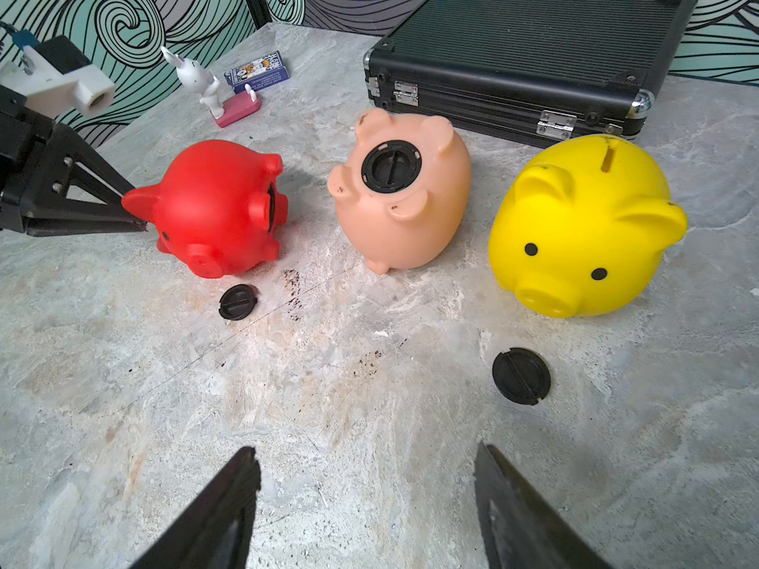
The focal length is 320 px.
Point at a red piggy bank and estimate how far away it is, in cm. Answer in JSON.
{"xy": [215, 206], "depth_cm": 25.3}
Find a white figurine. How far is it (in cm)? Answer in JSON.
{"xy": [196, 78], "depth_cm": 43.8}
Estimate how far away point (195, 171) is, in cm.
25.8
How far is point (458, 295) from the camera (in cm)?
27.5
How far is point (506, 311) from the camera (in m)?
0.260
